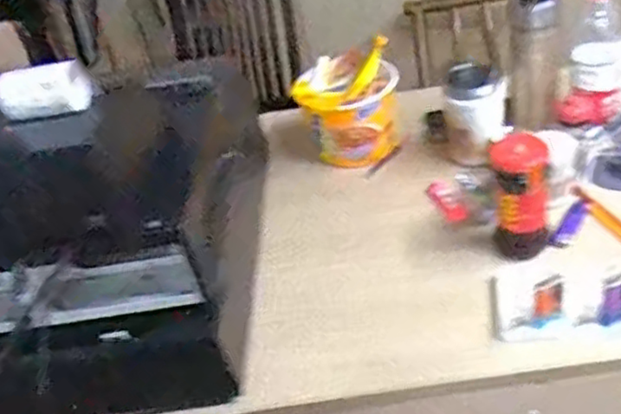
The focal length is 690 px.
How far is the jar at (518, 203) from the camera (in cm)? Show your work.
Edge pixels: (519, 130), (518, 260)
Actual size ≈ 14.7 cm
Apparent size = √((519 - 518)² + (260 - 130)²) = 130 px
Depth = focal length · actual size / apparent size = 690 · 14.7 / 130 = 78.0 cm
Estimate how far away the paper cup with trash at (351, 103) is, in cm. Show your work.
Edge pixels: (376, 35), (376, 164)
Actual size ≈ 18.7 cm
Apparent size = 164 - 35 = 129 px
Depth = focal length · actual size / apparent size = 690 · 18.7 / 129 = 100.0 cm
